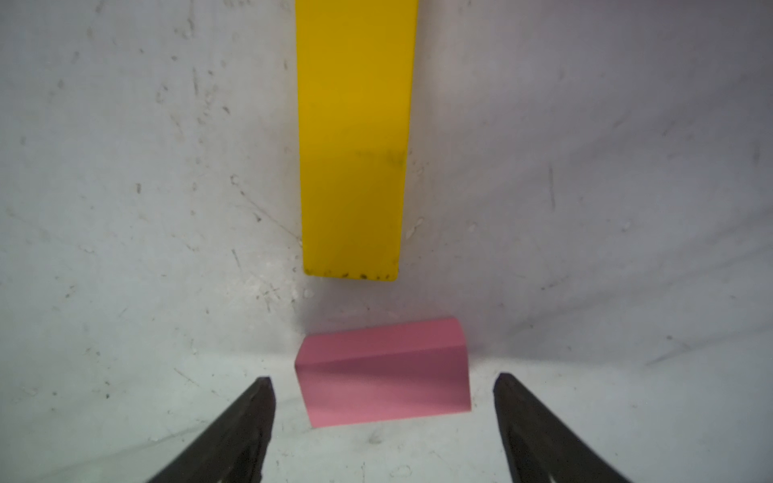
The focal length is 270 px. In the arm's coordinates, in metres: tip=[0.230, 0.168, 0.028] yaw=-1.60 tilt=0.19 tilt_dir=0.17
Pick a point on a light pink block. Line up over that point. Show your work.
Light pink block: pixel (395, 371)
Going straight down, the gripper lands at: (383, 384)
Error right in the picture ≈ 0.005 m
Error up in the picture ≈ 0.006 m
Picture right, in the arm's axes = (cos(yaw), sin(yaw)) = (cos(-1.60), sin(-1.60)) = (-0.029, -1.000)
Picture up, in the arm's axes = (-sin(yaw), cos(yaw)) = (1.000, -0.029)
Move = error right · picture right + error up · picture up = 0.005 · (-0.029, -1.000) + 0.006 · (1.000, -0.029) = (0.006, -0.005) m
Target = tip + move = (0.230, 0.168) + (0.006, -0.005) = (0.236, 0.163) m
Distance to move = √(0.006² + (-0.005)²) = 0.008 m
Already lined up (within 0.02 m)? 0.008 < 0.02, so yes
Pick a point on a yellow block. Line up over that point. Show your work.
Yellow block: pixel (355, 37)
Going straight down, the gripper lands at: (383, 384)
Error right in the picture ≈ -0.007 m
Error up in the picture ≈ 0.101 m
Picture right, in the arm's axes = (cos(yaw), sin(yaw)) = (cos(-1.60), sin(-1.60)) = (-0.029, -1.000)
Picture up, in the arm's axes = (-sin(yaw), cos(yaw)) = (1.000, -0.029)
Move = error right · picture right + error up · picture up = -0.007 · (-0.029, -1.000) + 0.101 · (1.000, -0.029) = (0.101, 0.004) m
Target = tip + move = (0.230, 0.168) + (0.101, 0.004) = (0.331, 0.172) m
Distance to move = √(0.101² + 0.004²) = 0.101 m
Already lined up (within 0.02 m)? 0.101 ≥ 0.02, so no
